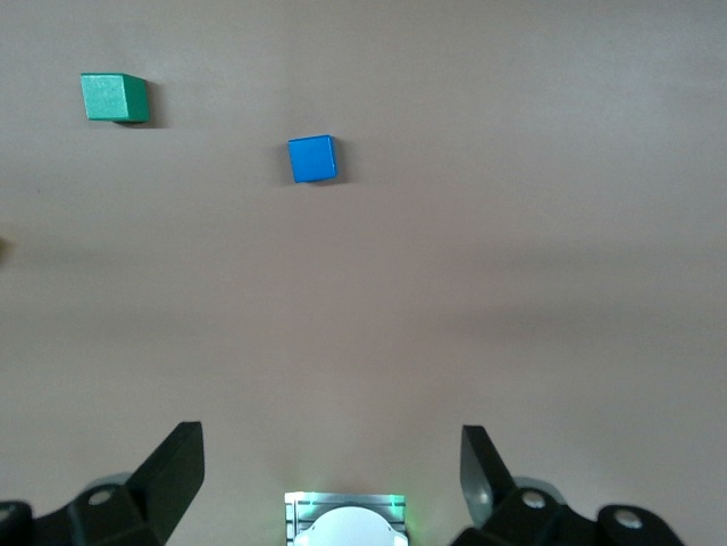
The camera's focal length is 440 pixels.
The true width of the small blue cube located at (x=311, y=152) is 51 mm.
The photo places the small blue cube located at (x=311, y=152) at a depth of 514 mm.
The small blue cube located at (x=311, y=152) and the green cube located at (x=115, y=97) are 228 mm apart.
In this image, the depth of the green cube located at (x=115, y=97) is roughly 492 mm.
